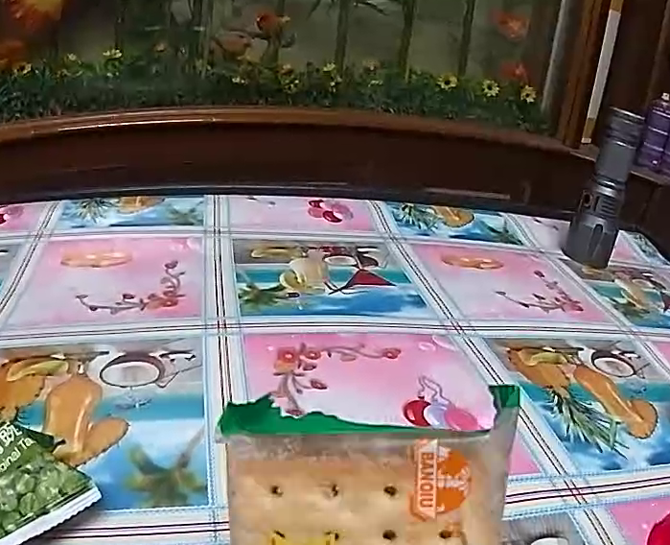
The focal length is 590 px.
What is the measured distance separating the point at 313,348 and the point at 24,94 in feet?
3.522

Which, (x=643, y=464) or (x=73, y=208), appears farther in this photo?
(x=73, y=208)

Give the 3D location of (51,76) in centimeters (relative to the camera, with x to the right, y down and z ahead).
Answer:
(-58.0, -44.4, 109.3)

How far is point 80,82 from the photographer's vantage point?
1123 millimetres

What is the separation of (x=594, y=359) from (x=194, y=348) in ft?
0.820

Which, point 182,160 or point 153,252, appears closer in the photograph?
point 153,252

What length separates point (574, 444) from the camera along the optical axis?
26.7 centimetres

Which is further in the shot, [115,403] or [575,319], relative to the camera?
[575,319]

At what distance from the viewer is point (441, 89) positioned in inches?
53.82

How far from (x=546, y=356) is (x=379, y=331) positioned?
0.351 ft

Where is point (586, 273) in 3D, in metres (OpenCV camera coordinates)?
(0.226, -0.007, 0.504)

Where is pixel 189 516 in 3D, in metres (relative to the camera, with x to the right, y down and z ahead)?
(-0.056, 0.089, 0.203)

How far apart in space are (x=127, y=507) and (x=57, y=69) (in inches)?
45.46

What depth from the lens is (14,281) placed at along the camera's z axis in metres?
0.374

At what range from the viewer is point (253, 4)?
3.905 ft

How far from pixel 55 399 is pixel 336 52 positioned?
1.178 metres

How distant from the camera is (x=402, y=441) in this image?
91mm

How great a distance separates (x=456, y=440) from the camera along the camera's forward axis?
9.1 centimetres

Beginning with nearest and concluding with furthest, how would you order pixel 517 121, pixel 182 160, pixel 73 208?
pixel 73 208
pixel 182 160
pixel 517 121

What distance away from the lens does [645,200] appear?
138.6cm

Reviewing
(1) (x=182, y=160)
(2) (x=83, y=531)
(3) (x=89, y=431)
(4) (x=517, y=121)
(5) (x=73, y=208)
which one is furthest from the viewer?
(4) (x=517, y=121)

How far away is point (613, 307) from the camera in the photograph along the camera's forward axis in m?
0.443

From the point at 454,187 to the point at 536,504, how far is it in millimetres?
1223
